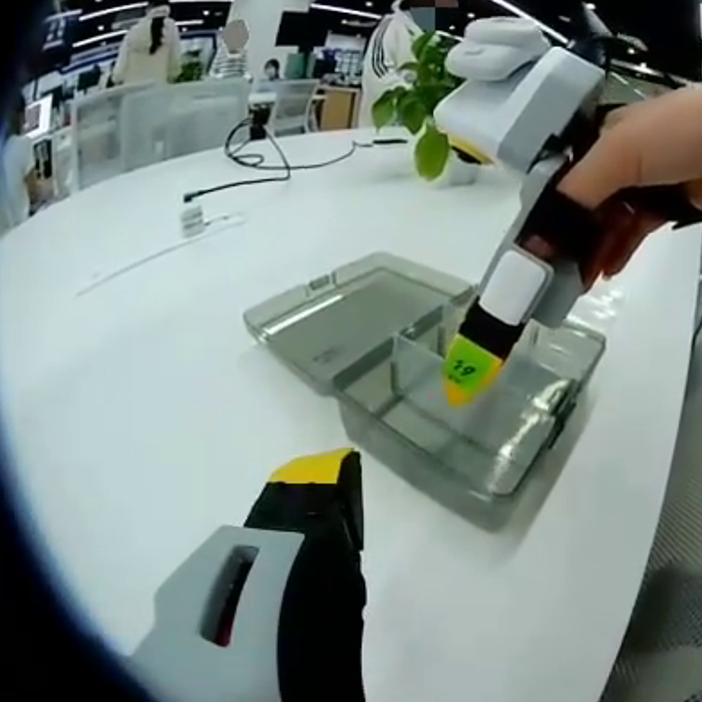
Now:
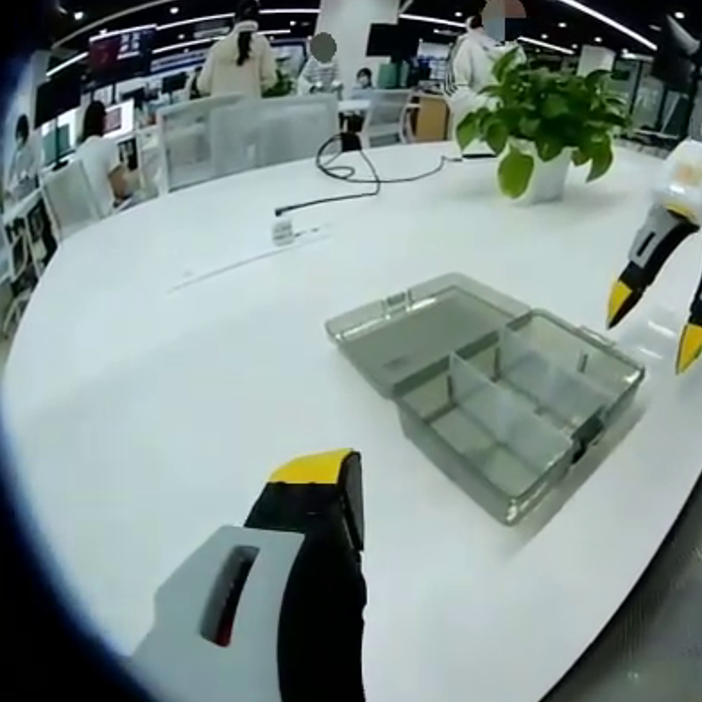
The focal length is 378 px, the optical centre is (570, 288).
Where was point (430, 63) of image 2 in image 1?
[336, 55]
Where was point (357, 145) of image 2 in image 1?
[264, 136]
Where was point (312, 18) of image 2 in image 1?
[225, 7]
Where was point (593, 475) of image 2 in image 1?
[568, 459]
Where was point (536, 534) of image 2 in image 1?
[523, 531]
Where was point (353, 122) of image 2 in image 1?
[259, 116]
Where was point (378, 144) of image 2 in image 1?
[285, 134]
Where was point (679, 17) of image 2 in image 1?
[592, 7]
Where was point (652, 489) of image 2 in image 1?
[633, 466]
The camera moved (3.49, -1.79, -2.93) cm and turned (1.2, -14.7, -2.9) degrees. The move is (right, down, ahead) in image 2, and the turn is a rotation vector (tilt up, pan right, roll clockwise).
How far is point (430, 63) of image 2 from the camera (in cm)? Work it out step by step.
Same point in image 1: (336, 55)
Lens distortion: too large to triangulate
Depth by eye ≈ 431.9 cm
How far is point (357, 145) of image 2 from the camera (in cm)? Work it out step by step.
Same point in image 1: (264, 136)
Lens distortion: too large to triangulate
Depth by eye ≈ 231.5 cm
